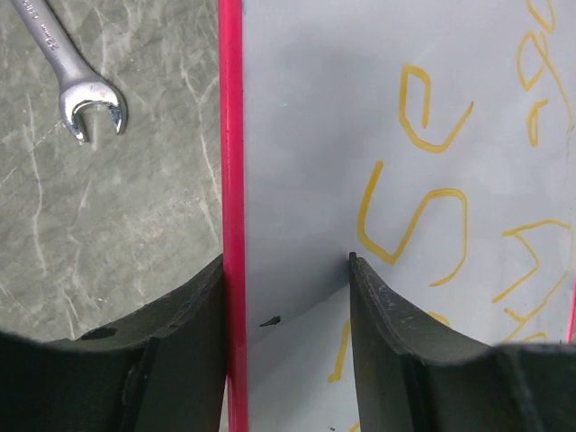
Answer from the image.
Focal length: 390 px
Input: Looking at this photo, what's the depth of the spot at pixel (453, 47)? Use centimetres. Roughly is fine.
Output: approx. 17 cm
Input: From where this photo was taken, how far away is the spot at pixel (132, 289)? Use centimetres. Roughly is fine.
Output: approx. 31 cm
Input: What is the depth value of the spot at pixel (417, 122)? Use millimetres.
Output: approx. 163 mm
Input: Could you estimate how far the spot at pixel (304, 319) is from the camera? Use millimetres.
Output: approx. 145 mm
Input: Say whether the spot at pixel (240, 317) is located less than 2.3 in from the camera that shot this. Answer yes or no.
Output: no
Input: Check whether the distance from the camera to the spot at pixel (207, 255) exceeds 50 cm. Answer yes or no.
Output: no
